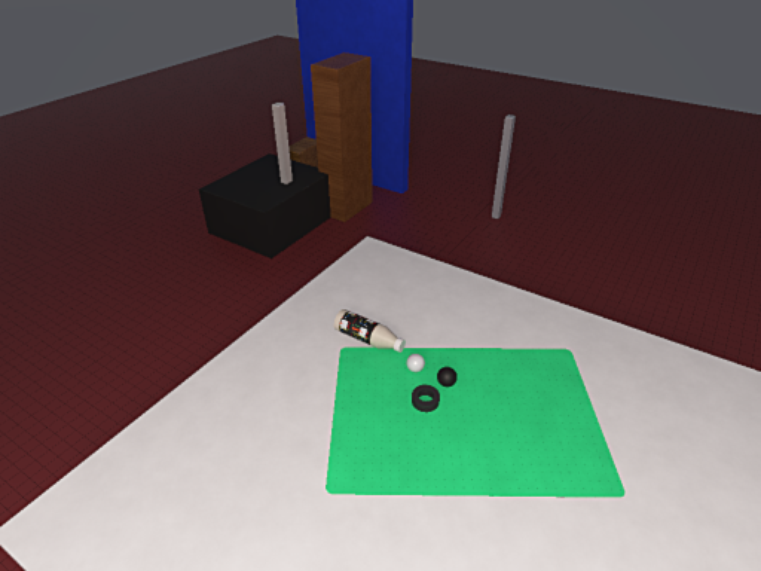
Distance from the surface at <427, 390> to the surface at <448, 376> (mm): 51
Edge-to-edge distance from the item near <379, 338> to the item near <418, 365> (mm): 29
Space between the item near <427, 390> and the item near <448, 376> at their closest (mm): 17
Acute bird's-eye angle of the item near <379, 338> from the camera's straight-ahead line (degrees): 57
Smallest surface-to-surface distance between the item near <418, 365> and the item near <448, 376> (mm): 36
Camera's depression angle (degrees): 37
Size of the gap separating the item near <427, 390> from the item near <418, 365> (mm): 43
